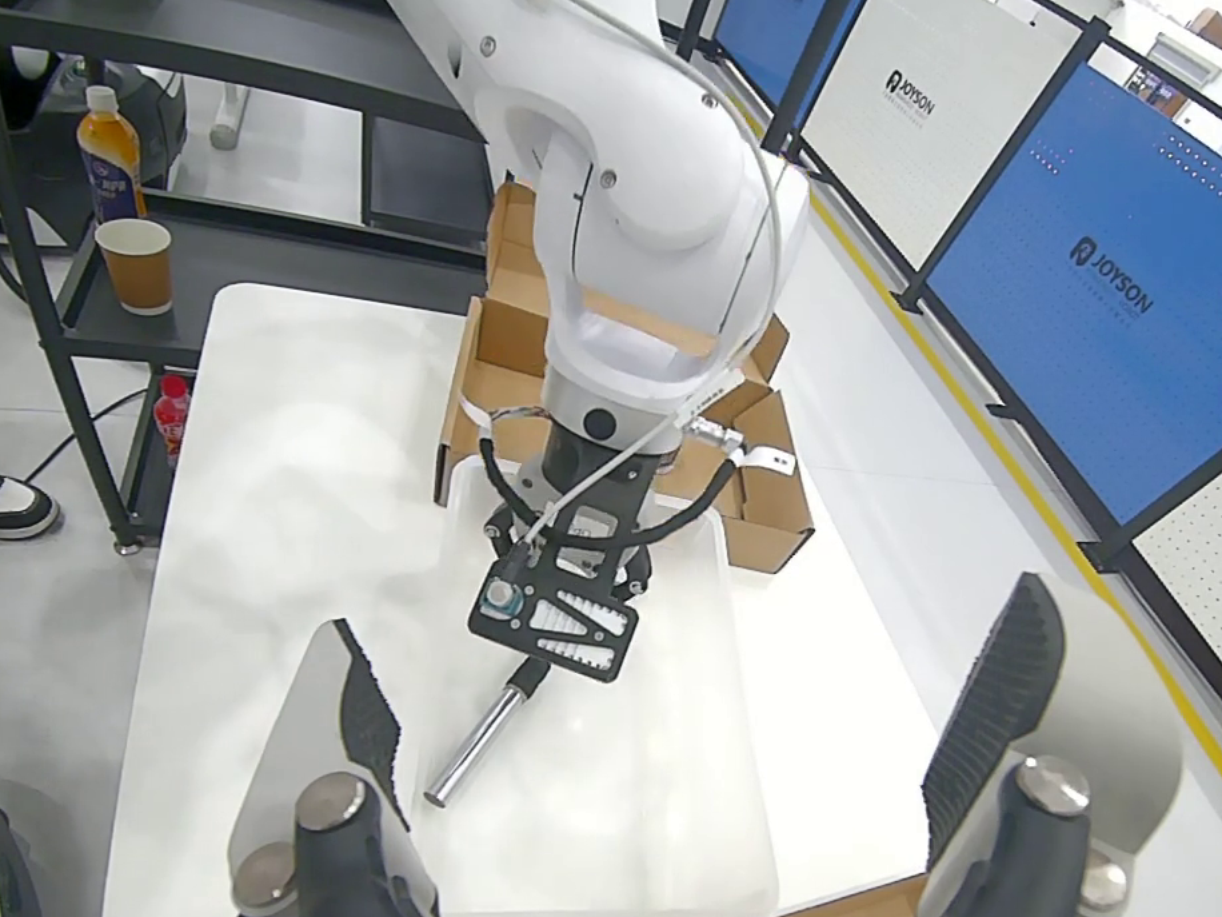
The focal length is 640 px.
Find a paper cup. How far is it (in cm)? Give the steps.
Position in the image: (134, 244)
Endpoints: (132, 219), (135, 312)
Span in the image = √((135 − 132)² + (312 − 219)²) = 93 px
Real span ≈ 10.2 cm
Distance from the camera = focal length × real span ÷ span in the image = 640 × 10.2 ÷ 93 = 70.2 cm
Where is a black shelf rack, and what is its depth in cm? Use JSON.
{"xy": [223, 14], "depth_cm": 61.6}
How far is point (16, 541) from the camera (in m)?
1.009
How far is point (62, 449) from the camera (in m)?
1.118
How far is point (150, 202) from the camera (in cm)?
79.3
